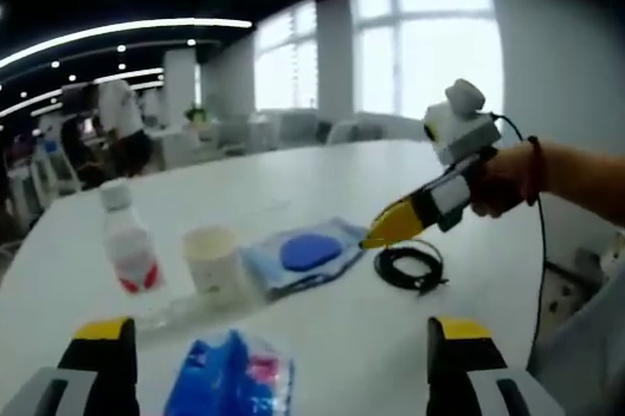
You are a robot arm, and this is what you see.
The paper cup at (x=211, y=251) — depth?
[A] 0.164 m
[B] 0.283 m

[B] 0.283 m

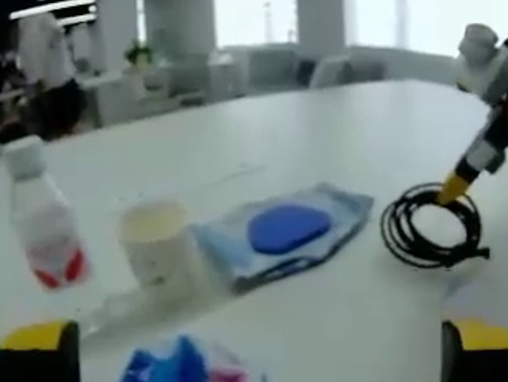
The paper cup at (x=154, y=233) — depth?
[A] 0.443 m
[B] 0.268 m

[B] 0.268 m

